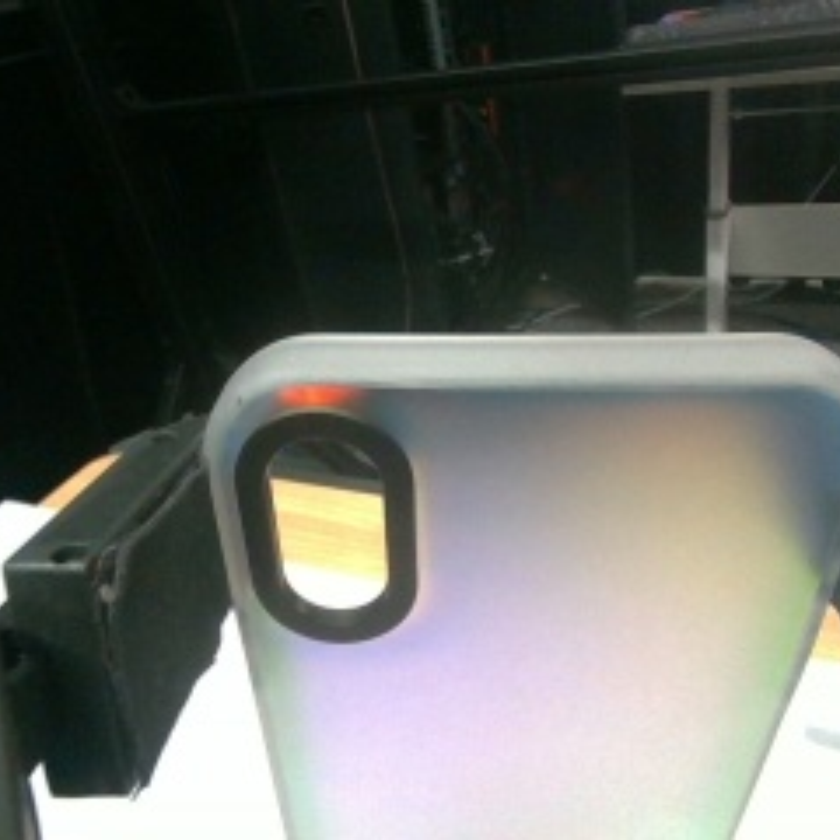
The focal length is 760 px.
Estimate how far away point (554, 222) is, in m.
1.947
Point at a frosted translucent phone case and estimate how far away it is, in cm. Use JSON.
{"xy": [551, 701], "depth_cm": 8.8}
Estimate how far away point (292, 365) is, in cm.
7.1
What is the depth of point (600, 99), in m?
1.518
